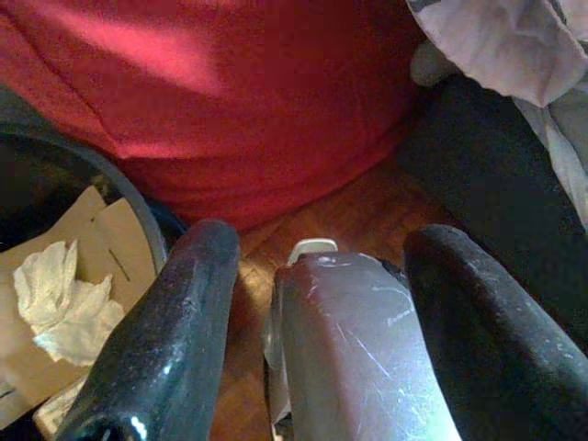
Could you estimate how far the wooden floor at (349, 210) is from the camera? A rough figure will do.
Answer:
about 58 cm
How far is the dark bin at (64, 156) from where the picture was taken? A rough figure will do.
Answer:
about 31 cm
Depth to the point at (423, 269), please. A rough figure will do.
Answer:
about 9 cm
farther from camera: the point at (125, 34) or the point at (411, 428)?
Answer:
the point at (125, 34)
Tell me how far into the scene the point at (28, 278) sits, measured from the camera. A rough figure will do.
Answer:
about 39 cm
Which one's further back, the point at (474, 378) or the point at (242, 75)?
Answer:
the point at (242, 75)
